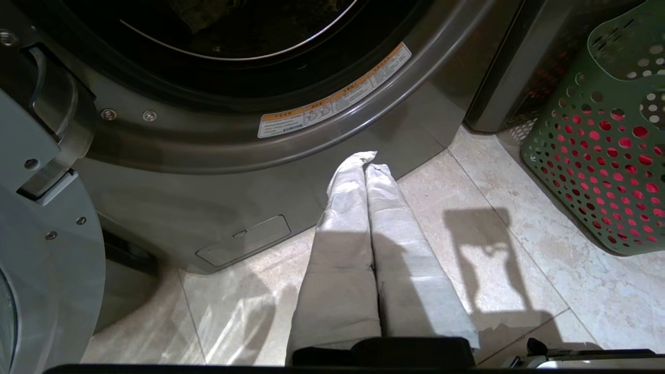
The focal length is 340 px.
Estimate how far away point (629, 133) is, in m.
0.52
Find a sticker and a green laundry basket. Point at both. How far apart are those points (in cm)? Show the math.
Sticker: pixel (287, 121), depth ≈ 45.6 cm
Green laundry basket: pixel (592, 148), depth ≈ 58.6 cm
Difference in the image plane ≈ 51.1 cm
Depth difference = 58.6 − 45.6 = 13.0 cm
Total distance = √(difference in the image plane² + depth difference²) = √(51.1² + 13.0²) = 52.7 cm
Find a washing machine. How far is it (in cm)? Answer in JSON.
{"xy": [190, 107], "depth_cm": 35.9}
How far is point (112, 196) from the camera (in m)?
0.37
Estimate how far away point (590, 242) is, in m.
0.69
